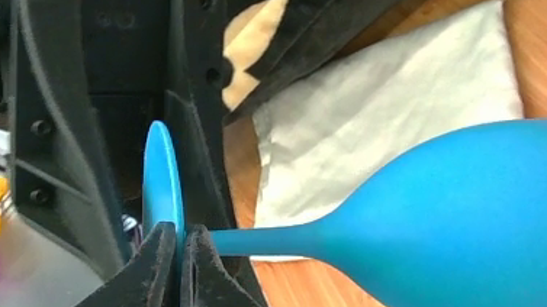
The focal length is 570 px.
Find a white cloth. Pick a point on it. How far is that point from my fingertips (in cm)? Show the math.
Where the fingertips would meet: at (181, 237), depth ≈ 14.9 cm
White cloth: at (440, 78), depth ≈ 46.3 cm
Ahead = object depth - fingertip depth = 46.3 - 14.9 = 31.4 cm
Right of the fingertips ≈ 19.9 cm
Down from the fingertips ≈ -8.9 cm
Straight-line distance = √(ahead² + right² + down²) = √(31.4² + 19.9² + (-8.9)²) = 38.2 cm
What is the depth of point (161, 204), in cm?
16.9
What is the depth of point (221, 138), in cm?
21.9
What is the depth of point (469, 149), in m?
0.17
